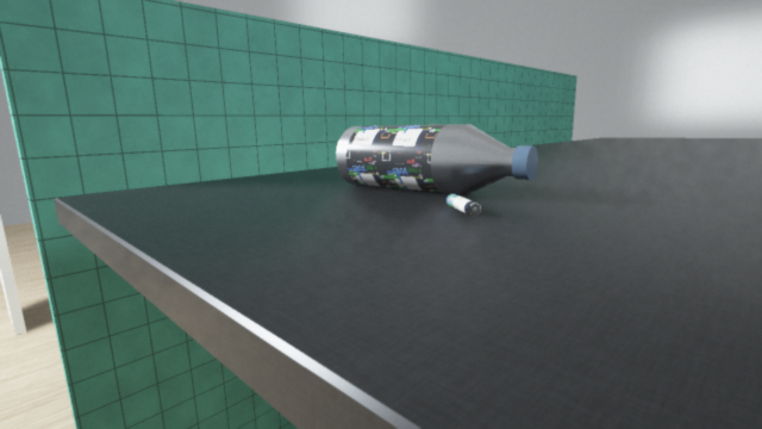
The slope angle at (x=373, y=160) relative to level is 89°.
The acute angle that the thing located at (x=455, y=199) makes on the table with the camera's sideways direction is 76°.
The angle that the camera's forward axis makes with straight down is 78°.
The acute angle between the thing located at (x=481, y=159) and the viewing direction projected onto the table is 51°.
